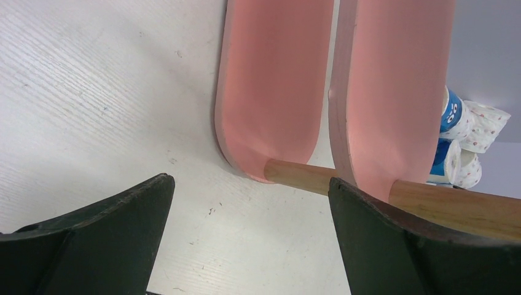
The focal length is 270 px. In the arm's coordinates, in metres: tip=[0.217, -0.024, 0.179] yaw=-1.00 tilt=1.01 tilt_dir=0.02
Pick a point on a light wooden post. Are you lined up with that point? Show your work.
Light wooden post: pixel (483, 214)
Where the gripper would land, going straight down: (150, 155)
Error right in the picture ≈ 0.129 m
Error up in the picture ≈ -0.026 m
Picture right, in the arm's axes = (cos(yaw), sin(yaw)) = (cos(-1.00), sin(-1.00)) = (0.540, -0.841)
Picture up, in the arm's axes = (-sin(yaw), cos(yaw)) = (0.841, 0.540)
Move = error right · picture right + error up · picture up = 0.129 · (0.540, -0.841) + (-0.026) · (0.841, 0.540) = (0.048, -0.123) m
Target = tip + move = (0.217, -0.024) + (0.048, -0.123) = (0.265, -0.147) m
Distance to move = √(0.048² + (-0.123)²) = 0.132 m
Lined up (within 0.02 m)? 0.132 ≥ 0.02, so no
